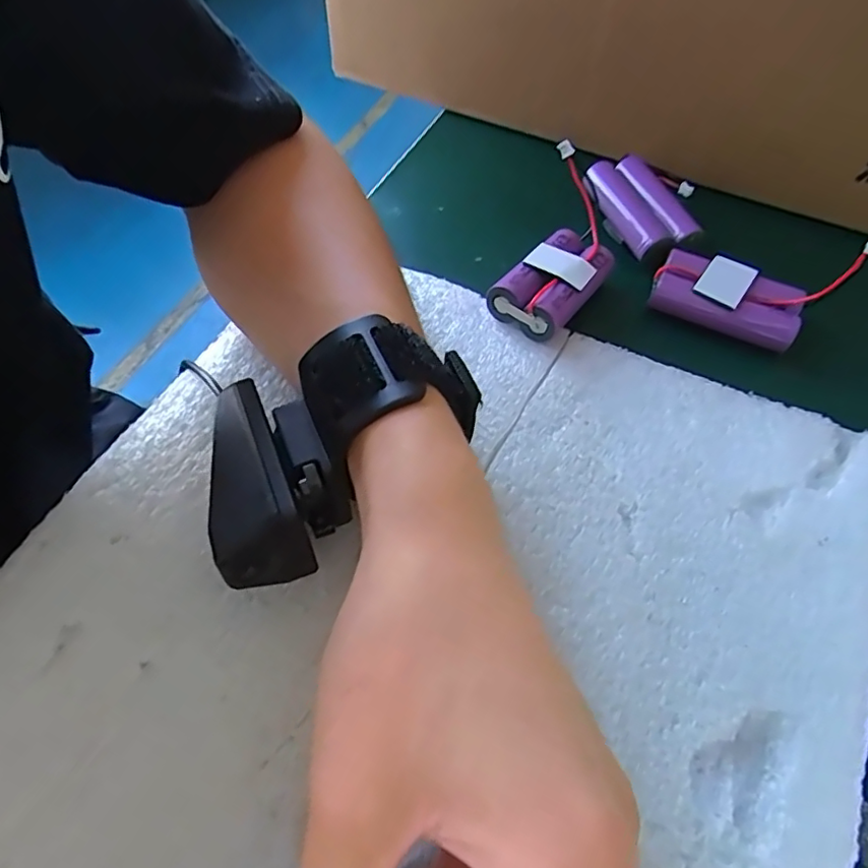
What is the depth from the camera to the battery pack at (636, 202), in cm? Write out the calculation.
Edges: (594, 163), (664, 252)
Actual size parallel to the image plane ≈ 6.1 cm
Size in pixels = √((664 − 594)² + (252 − 163)²) = 113 px
Focal length ≈ 580 px
Distance from the camera = focal length × actual size ÷ size in pixels = 580 × 6.1 ÷ 113 = 31.3 cm
